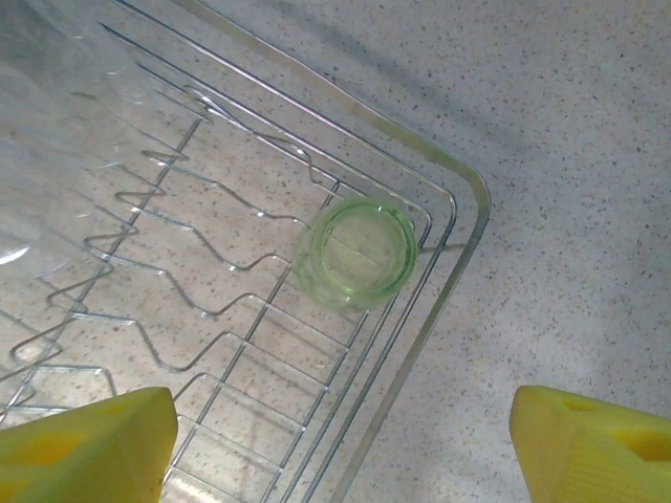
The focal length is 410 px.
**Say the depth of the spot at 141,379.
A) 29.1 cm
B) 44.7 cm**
A) 29.1 cm

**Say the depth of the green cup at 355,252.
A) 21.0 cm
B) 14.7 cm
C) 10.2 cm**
A) 21.0 cm

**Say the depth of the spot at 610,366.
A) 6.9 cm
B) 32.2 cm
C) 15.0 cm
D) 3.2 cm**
B) 32.2 cm

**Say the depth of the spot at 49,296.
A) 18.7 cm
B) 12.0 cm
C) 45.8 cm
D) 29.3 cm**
D) 29.3 cm

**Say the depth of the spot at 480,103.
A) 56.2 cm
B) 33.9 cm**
B) 33.9 cm

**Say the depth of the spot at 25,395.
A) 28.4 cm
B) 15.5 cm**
A) 28.4 cm

